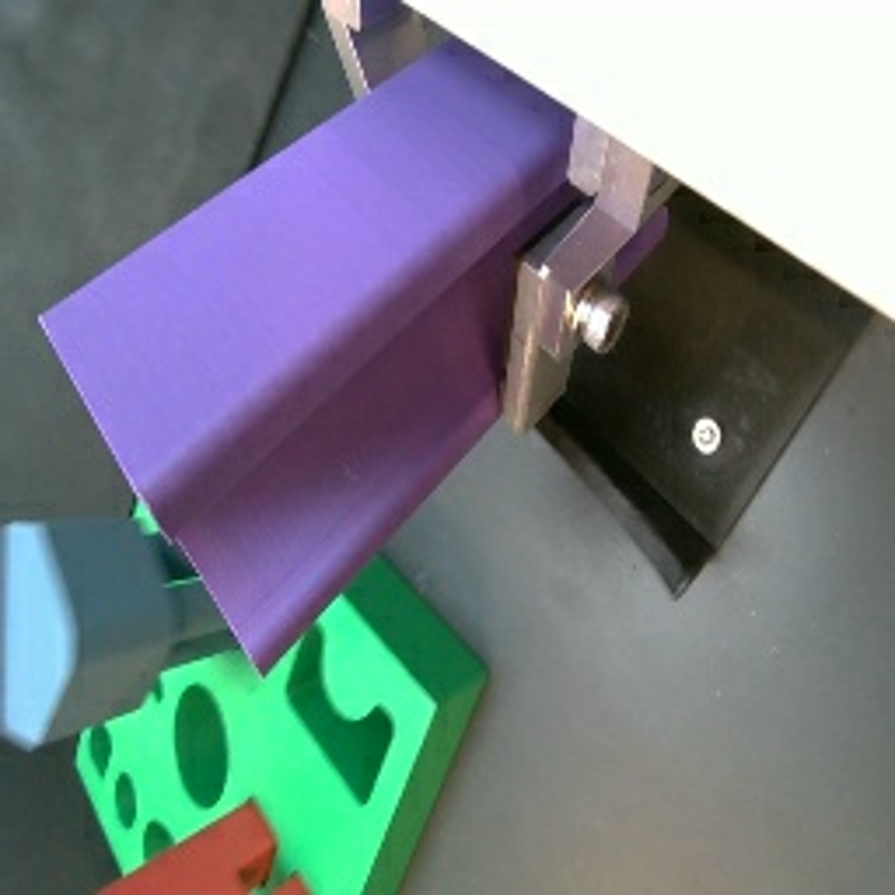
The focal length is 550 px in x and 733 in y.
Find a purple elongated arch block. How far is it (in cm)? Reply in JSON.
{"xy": [284, 375], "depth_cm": 8.8}
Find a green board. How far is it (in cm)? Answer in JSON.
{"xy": [347, 746], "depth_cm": 27.2}
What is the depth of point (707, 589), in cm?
21.8
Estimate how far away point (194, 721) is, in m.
0.338
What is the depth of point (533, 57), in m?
0.080
